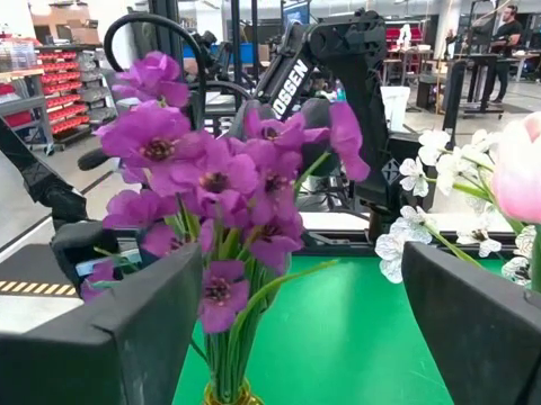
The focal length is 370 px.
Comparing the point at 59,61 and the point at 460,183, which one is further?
the point at 59,61

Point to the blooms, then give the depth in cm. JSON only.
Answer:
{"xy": [204, 185], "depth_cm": 15.6}

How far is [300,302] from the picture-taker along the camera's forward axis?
1.800ft

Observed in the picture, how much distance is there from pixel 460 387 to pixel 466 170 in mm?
237

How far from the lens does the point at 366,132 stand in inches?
21.22

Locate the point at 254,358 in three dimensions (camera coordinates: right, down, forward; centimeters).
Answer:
(-2.1, 19.4, 45.3)

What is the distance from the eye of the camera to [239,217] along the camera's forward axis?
16.3 centimetres

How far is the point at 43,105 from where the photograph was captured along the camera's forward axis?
12.784 feet

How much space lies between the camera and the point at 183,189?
160 mm

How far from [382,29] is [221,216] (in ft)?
1.30

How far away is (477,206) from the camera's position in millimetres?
285

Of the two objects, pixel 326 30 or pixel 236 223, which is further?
pixel 326 30

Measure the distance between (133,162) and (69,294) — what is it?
2085mm

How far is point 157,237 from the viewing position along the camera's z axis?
179mm

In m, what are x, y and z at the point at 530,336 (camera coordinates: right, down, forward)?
(0.044, 0.023, 0.062)

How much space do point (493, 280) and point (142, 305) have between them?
0.235 feet

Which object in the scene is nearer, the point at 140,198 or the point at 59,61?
the point at 140,198

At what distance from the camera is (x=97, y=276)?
25.9 cm
